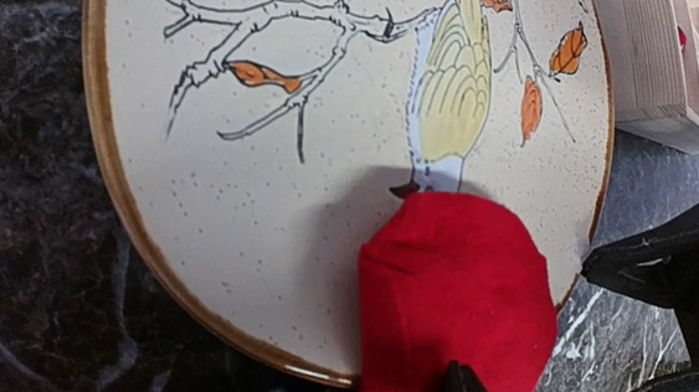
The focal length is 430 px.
Input: State the lateral offset of the plate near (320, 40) with respect to the gripper tips. Use mm.
Output: left 18 millimeters
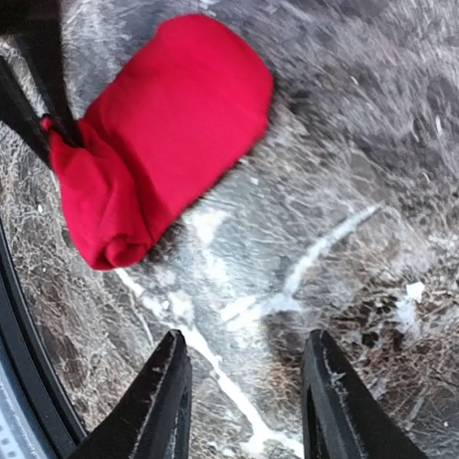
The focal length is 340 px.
Input: State the lateral offset of the red sock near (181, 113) with respect to the gripper tips. Use mm.
Output: left 28 millimeters
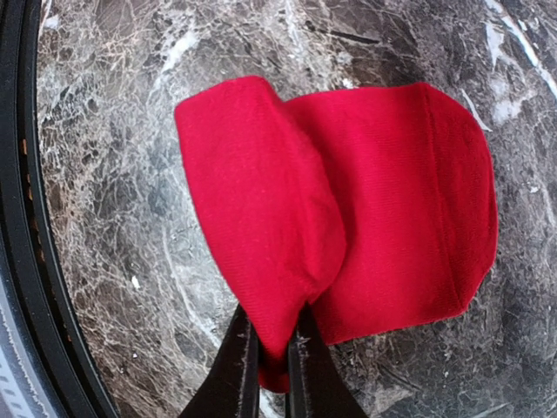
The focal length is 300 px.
Input: State the lateral offset of the red sock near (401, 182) with respect to the gripper tips. Use mm.
Output: right 38 millimeters
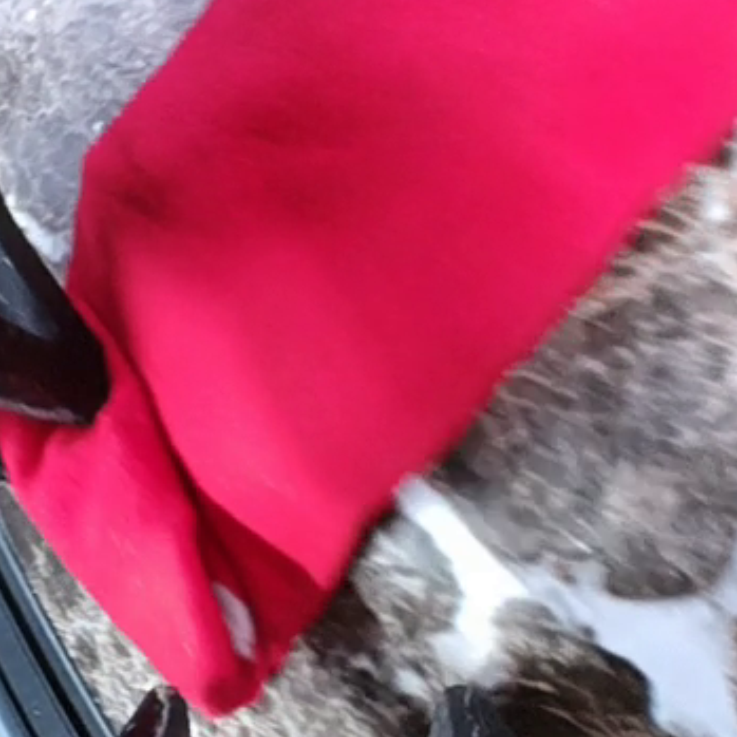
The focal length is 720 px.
Input: State the lateral offset of the red sock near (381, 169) with respect to the gripper tips. Use mm.
Output: right 7 millimeters
